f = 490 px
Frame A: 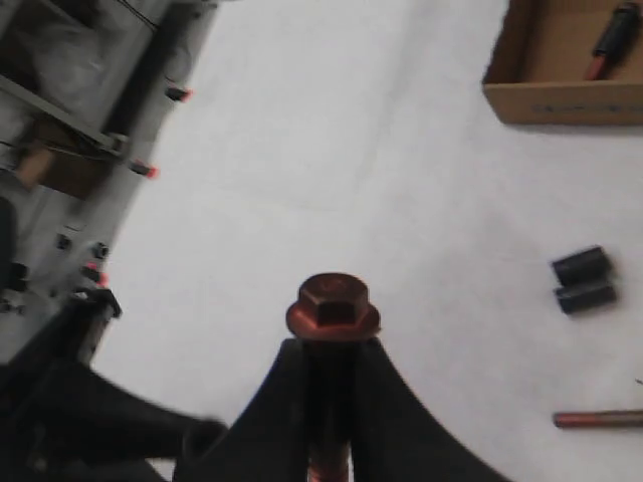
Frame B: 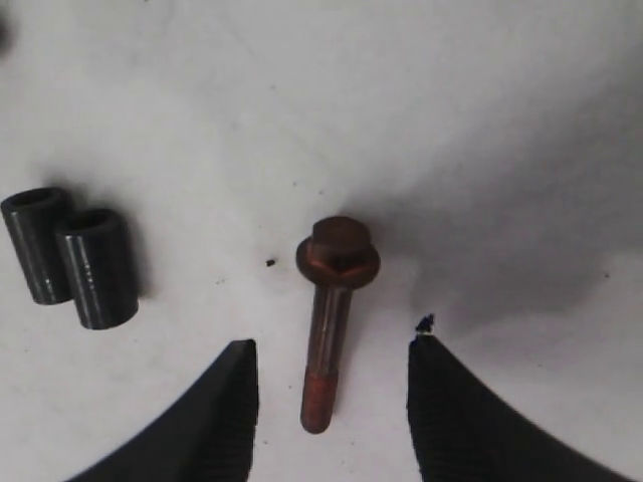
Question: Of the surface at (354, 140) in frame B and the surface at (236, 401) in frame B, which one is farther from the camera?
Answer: The surface at (354, 140) in frame B is further away.

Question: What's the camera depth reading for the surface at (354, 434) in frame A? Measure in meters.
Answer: About 0.10 metres.

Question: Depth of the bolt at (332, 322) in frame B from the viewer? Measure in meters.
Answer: Close to 0.13 metres.

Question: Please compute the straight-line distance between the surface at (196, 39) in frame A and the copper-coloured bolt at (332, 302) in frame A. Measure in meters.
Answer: approx 2.73 metres

